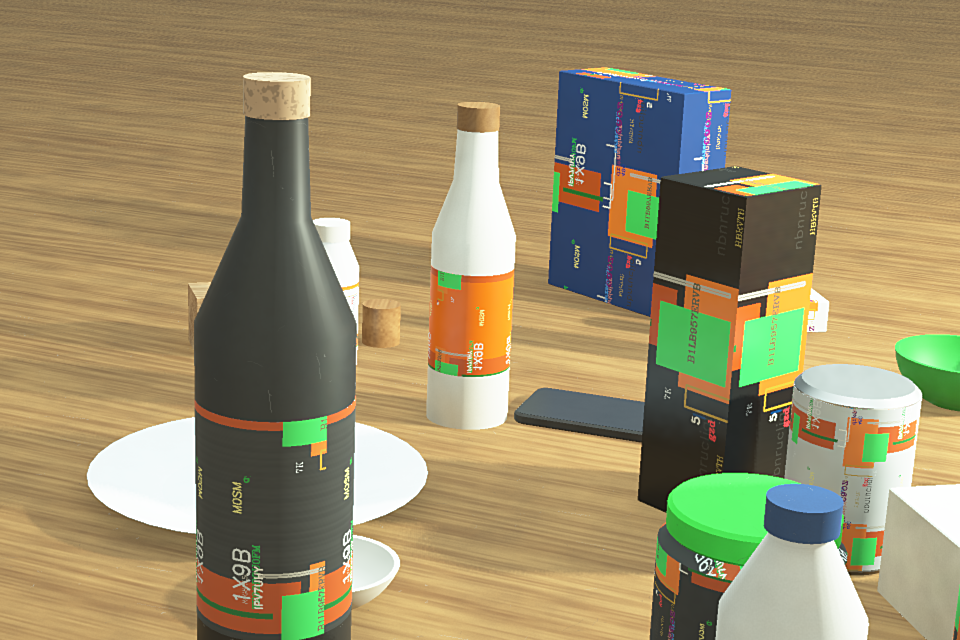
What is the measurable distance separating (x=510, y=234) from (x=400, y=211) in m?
0.727

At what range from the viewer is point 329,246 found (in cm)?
126.6

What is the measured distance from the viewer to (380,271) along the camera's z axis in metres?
1.595

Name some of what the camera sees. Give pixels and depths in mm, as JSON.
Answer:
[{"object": "cylinder", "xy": [381, 323], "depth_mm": 1346}]

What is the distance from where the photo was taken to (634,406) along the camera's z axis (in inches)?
47.55

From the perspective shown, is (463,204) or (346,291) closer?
(463,204)

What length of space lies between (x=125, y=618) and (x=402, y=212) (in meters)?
1.036

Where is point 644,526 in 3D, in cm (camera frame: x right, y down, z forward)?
(10.3, 12.9, 101.2)

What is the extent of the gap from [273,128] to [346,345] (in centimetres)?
10.5

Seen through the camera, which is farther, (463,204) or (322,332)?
(463,204)

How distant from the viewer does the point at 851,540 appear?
3.097 feet

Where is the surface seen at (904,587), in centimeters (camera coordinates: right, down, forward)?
(23.7, 14.9, 90.1)

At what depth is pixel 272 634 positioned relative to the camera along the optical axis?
0.761m

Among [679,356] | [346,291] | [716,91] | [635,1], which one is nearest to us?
[679,356]

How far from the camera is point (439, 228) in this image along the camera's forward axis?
114.5 centimetres

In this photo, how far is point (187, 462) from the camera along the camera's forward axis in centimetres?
107.3

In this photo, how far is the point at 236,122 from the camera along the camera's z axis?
240.7 centimetres

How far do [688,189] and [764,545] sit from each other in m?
0.377
